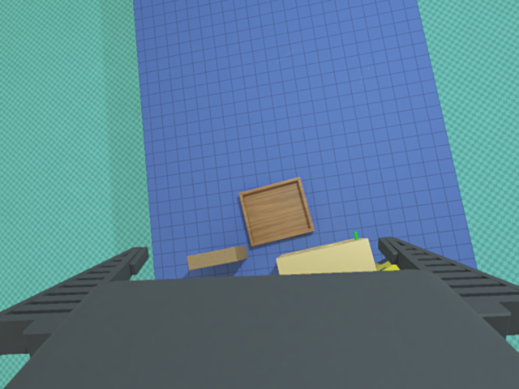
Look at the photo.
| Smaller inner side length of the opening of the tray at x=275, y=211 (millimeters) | 80 |
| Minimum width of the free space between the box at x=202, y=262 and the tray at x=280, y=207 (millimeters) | 11 |
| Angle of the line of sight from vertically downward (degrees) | 11 |
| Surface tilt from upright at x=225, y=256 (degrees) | 90 |
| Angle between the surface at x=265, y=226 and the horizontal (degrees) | 0 |
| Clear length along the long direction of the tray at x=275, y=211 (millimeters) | 94 |
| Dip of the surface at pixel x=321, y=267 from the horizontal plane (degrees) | 0 |
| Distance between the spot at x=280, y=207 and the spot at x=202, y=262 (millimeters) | 158 |
